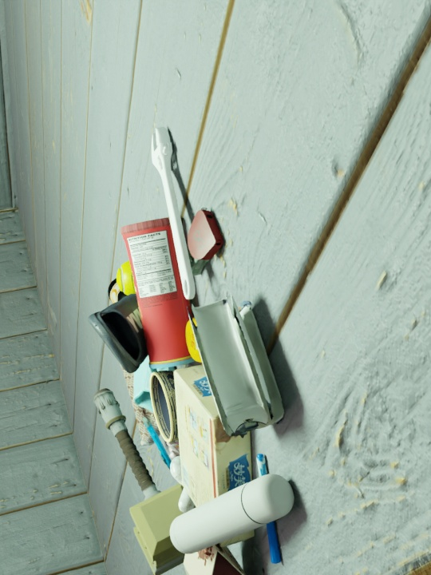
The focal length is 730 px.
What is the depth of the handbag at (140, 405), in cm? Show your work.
Edge pixels: (140, 364), (162, 448)
Actual size across the line of sight: about 16.9 cm
Size in pixels = sqrt((162 - 140)^2 + (448 - 364)^2) = 87 px
Distance = focal length * actual size / size in pixels = 730 * 16.9 / 87 = 141.8 cm
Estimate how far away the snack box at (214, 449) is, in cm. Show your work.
Edge pixels: (198, 365), (212, 499)
Actual size across the line of sight: about 19.1 cm
Size in pixels = sqrt((212 - 198)^2 + (499 - 365)^2) = 135 px
Distance = focal length * actual size / size in pixels = 730 * 19.1 / 135 = 103.3 cm
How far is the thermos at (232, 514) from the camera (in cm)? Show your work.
Edge pixels: (171, 542), (291, 487)
Actual size across the line of sight: about 16.5 cm
Size in pixels = sqrt((291 - 171)^2 + (542 - 487)^2) = 132 px
Distance = focal length * actual size / size in pixels = 730 * 16.5 / 132 = 91.2 cm
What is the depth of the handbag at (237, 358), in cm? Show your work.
Edge pixels: (216, 302), (257, 428)
Actual size across the line of sight: about 15.9 cm
Size in pixels = sqrt((257 - 216)^2 + (428 - 302)^2) = 133 px
Distance = focal length * actual size / size in pixels = 730 * 15.9 / 133 = 87.3 cm
